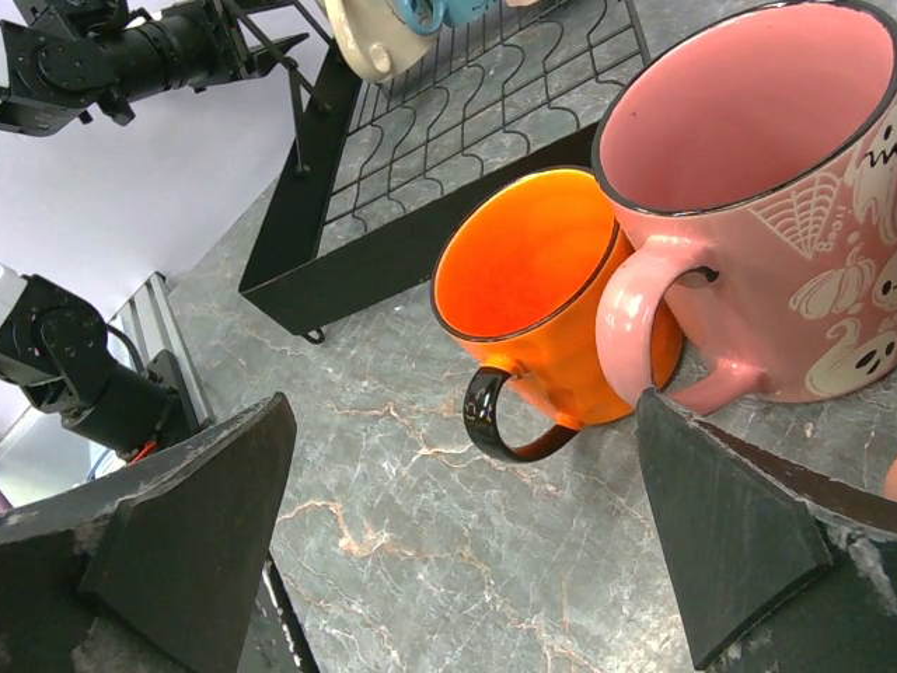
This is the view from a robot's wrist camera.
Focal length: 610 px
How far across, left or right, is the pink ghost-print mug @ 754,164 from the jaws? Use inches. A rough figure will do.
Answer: My estimate is 4 inches right.
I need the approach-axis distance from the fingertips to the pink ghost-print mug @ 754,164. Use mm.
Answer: 112 millimeters in the pointing direction.
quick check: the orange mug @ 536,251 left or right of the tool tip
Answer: For the orange mug @ 536,251, it's right.
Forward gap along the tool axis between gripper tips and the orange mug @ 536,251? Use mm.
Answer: Around 127 millimeters forward.
